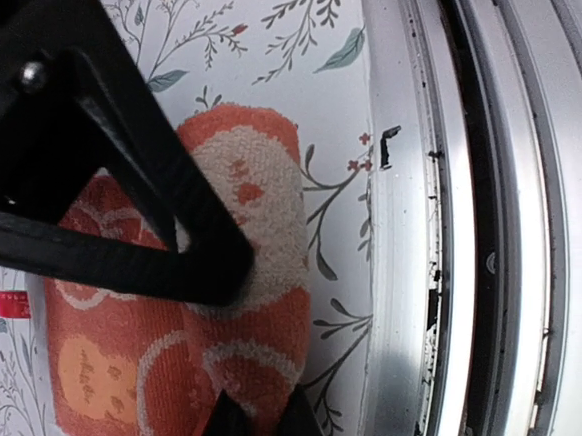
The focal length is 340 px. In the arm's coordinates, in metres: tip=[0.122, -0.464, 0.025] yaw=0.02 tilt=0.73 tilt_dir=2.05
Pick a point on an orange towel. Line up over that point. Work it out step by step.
Orange towel: pixel (141, 365)
Going straight down, the gripper lands at: (283, 382)
Error right in the picture ≈ -0.042 m
Error up in the picture ≈ 0.007 m
Picture right, in the arm's axes = (cos(yaw), sin(yaw)) = (cos(0.02), sin(0.02)) = (1.000, 0.020)
Picture up, in the arm's axes = (-sin(yaw), cos(yaw)) = (-0.020, 1.000)
Move = error right × picture right + error up × picture up = -0.042 × (1.000, 0.020) + 0.007 × (-0.020, 1.000) = (-0.042, 0.006) m
New position = tip + move = (0.122, -0.464) + (-0.042, 0.006) = (0.080, -0.458) m
Distance to move = √((-0.042)² + 0.006²) = 0.042 m
Already lined up (within 0.02 m)? 0.042 ≥ 0.02, so no
